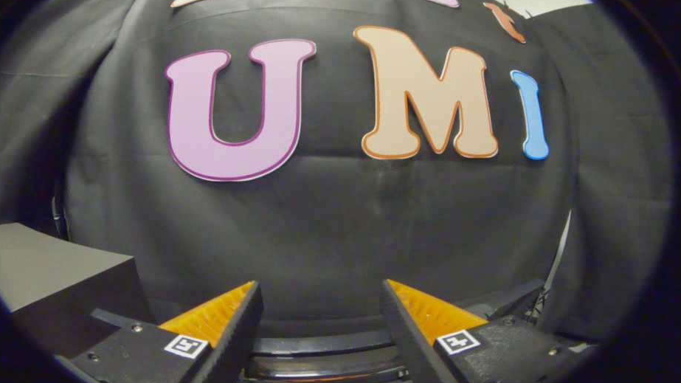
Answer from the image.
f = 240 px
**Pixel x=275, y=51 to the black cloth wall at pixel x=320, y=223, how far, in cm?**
Around 30.1 centimeters

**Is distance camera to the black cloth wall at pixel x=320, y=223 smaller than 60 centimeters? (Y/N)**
Y

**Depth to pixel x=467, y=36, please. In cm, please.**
Around 36.2 centimeters

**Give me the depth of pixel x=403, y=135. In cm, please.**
Around 33.5 centimeters

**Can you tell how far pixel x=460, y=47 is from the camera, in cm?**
Around 35.5 centimeters

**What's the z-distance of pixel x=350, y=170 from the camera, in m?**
Around 0.327 meters

